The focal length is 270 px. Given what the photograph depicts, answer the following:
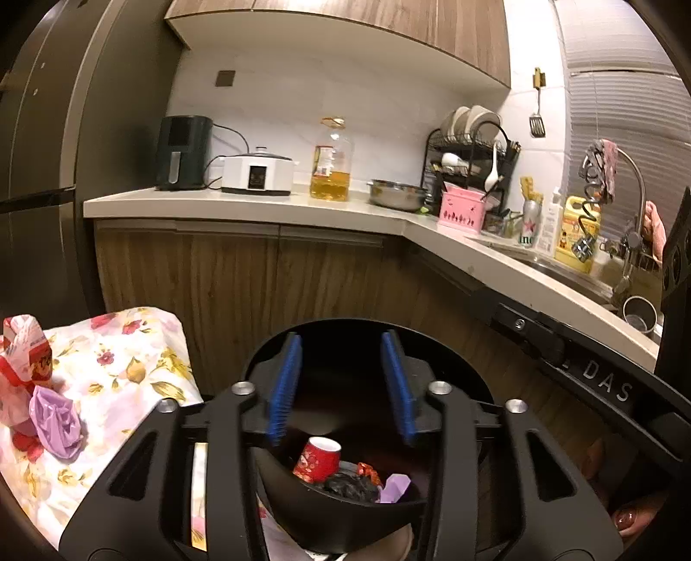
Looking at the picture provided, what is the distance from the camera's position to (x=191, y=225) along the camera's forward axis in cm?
60.4

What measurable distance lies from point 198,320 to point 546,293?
0.82 m

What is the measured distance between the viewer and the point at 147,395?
0.21 meters

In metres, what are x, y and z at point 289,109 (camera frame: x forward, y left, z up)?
(1.010, 0.240, 0.752)

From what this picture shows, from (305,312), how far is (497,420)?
0.72 m

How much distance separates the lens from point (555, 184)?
69.4 cm

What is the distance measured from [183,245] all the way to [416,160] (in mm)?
1129

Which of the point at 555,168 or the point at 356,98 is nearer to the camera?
the point at 555,168

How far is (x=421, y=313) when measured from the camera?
637 mm

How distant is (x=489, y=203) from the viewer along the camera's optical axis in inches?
35.62

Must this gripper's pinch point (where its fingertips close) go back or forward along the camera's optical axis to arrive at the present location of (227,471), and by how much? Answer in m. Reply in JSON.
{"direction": "back", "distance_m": 0.087}

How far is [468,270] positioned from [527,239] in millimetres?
580

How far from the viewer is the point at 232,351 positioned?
75.4cm

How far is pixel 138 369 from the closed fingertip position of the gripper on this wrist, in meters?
0.29

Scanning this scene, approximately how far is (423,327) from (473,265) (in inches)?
9.76

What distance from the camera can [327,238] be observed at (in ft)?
2.30

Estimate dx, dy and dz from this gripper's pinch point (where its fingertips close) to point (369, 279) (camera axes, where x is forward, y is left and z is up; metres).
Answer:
(0.641, -0.080, 0.020)

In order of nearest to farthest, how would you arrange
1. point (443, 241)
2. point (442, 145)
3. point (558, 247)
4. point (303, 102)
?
1. point (443, 241)
2. point (558, 247)
3. point (303, 102)
4. point (442, 145)

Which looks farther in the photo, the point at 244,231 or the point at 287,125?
the point at 287,125

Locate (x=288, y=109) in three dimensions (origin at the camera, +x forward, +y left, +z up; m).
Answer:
(1.007, 0.246, 0.750)

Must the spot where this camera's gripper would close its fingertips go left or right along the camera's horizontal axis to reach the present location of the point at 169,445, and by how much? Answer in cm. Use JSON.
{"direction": "left", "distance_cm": 4.7}

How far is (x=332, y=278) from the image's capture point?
74.5 cm

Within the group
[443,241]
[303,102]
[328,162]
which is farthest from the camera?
[303,102]

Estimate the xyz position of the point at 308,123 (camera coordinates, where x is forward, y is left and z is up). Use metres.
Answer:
(1.053, 0.156, 0.689)

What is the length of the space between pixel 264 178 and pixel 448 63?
3.076ft

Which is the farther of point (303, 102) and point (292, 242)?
point (303, 102)

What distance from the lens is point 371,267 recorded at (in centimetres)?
75.9
